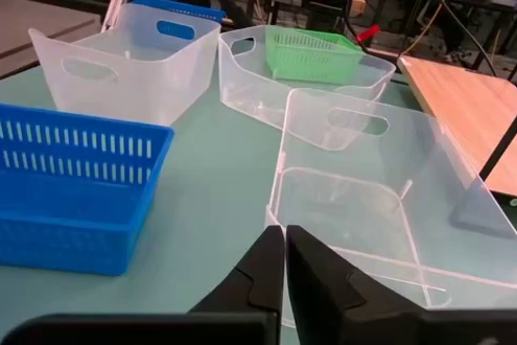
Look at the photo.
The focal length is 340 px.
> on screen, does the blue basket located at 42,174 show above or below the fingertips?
Above
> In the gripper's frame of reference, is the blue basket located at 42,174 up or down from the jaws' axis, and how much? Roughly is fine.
Down: 4 cm
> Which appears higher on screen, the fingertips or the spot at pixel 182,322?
The fingertips
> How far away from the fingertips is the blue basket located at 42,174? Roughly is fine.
Roughly 28 cm
